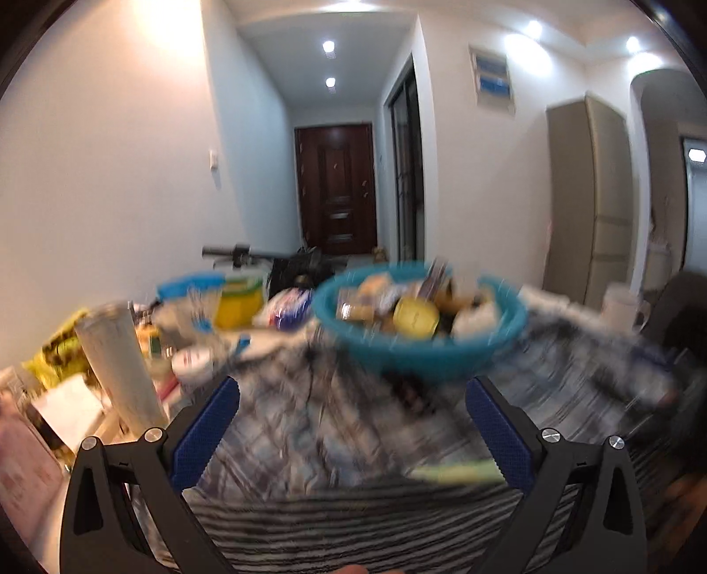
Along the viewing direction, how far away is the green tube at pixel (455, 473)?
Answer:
0.20 meters
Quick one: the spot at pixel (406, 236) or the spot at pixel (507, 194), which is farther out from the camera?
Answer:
The spot at pixel (406, 236)
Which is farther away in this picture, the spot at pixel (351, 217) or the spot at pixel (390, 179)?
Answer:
The spot at pixel (351, 217)
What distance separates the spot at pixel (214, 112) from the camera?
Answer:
1.08 meters
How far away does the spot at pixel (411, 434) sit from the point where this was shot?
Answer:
0.27 meters
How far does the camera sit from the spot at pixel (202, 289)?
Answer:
0.40 meters
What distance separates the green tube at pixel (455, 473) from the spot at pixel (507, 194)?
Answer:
1.81 meters
